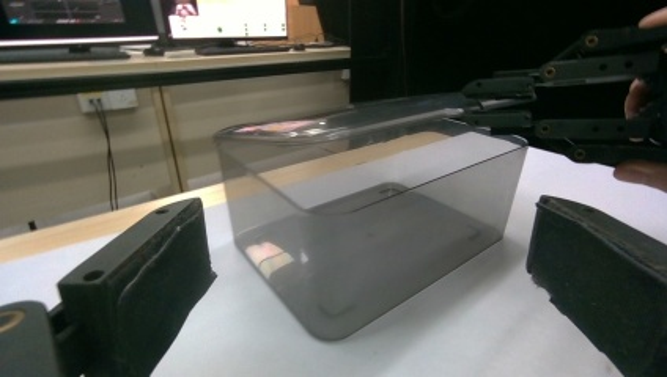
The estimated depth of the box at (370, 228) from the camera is 7.9 inches.
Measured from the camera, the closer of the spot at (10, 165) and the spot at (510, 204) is the spot at (510, 204).
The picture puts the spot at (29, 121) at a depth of 42.5 inches.
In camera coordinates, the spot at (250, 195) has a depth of 9.7 inches.
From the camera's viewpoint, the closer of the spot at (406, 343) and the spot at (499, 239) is the spot at (406, 343).
